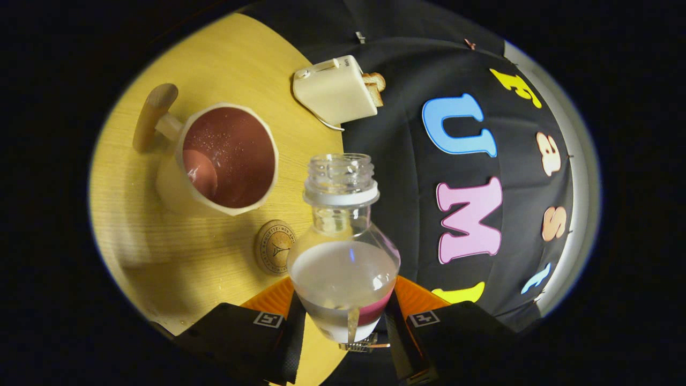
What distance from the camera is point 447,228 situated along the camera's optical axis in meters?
0.57

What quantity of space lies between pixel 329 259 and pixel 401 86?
793 millimetres

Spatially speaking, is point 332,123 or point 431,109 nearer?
point 332,123

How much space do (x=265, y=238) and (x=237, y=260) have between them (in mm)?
58

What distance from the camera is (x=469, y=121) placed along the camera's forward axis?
0.50 m

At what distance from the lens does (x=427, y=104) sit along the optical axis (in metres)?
0.55

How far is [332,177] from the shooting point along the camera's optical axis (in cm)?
7.3

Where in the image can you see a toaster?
[335,91]

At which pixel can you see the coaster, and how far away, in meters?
(272, 246), 0.225 meters

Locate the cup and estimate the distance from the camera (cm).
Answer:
(225,157), 13.2 cm

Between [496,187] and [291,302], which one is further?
[496,187]

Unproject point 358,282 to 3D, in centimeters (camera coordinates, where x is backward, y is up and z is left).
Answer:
(-7.5, -4.5, -0.5)

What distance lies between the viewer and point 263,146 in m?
0.12

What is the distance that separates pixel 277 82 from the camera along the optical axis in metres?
0.27

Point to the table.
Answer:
(225, 59)

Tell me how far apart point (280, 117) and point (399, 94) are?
54.7 centimetres

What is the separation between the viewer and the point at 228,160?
0.13 metres

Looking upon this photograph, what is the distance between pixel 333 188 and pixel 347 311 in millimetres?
73

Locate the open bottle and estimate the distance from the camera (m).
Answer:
(343, 258), 0.080 m

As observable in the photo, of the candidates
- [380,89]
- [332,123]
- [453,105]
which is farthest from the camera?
[453,105]

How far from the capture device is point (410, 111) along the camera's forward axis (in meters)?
0.57

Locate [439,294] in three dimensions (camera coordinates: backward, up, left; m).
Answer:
(-0.578, -0.466, -0.398)
